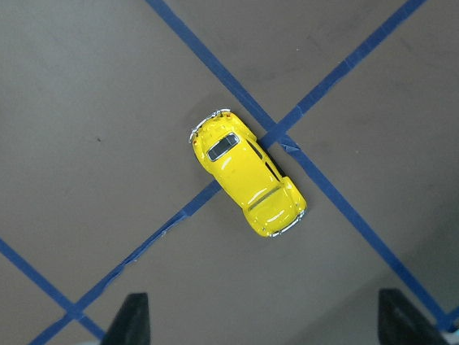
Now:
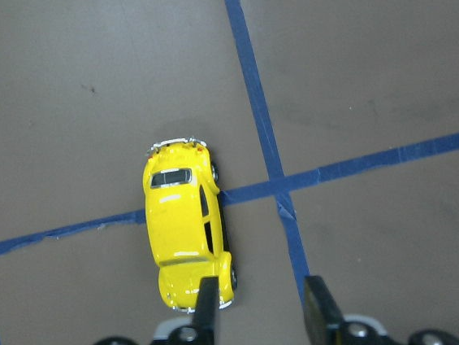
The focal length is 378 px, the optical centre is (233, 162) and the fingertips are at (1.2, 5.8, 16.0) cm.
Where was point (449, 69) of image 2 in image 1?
out of view
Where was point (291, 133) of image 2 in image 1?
[265, 90]
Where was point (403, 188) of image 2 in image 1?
[361, 86]
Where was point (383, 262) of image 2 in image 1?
[373, 144]
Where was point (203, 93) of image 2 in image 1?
[186, 96]
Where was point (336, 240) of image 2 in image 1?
[334, 147]
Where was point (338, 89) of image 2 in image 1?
[282, 41]
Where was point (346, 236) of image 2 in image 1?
[340, 140]
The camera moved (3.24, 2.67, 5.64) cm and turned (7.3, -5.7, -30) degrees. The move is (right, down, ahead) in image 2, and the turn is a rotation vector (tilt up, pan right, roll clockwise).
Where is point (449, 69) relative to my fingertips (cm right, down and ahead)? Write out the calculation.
Match in image 1: out of view, so can't triangulate
Depth by eye: about 22.9 cm
Right of the camera = (x - centre x) * depth / focal length = (449 - 233) * 22.9 / 378 = 13.1 cm
Down from the camera = (y - centre y) * depth / focal length = (69 - 162) * 22.9 / 378 = -5.6 cm
From the fingertips = (right, down, depth) - fingertips = (13.1, -5.6, 22.9) - (1.2, 5.8, 16.0) = (11.9, -11.4, 6.9) cm
Would closing now pinch that exact spot? no
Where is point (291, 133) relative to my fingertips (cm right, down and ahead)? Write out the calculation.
Match in image 1: (265, 90)
Lens distortion: small
Corrected for the turn = (265, 90) rotated by (-7.3, 5.7, 30) degrees = (321, 171)
Disparity in y = 171 - 133 = 38 px
Pixels from centre = 171 - 162 = 9 px
Depth = (focal length * move down - pixels from centre * move ahead) / disparity = (378 * 2.67 - 9 * 5.64) / 38 = (1009.26 - 50.76) / 38 = 958.5 / 38 = 25.2 cm
Right of the camera = (x - centre x) * depth / focal length = (291 - 233) * 25.2 / 378 = 3.9 cm
Down from the camera = (y - centre y) * depth / focal length = (133 - 162) * 25.2 / 378 = -1.9 cm
From the fingertips = (right, down, depth) - fingertips = (3.9, -1.9, 25.2) - (1.2, 5.8, 16.0) = (2.7, -7.7, 9.2) cm
Would closing now pinch that exact spot? no
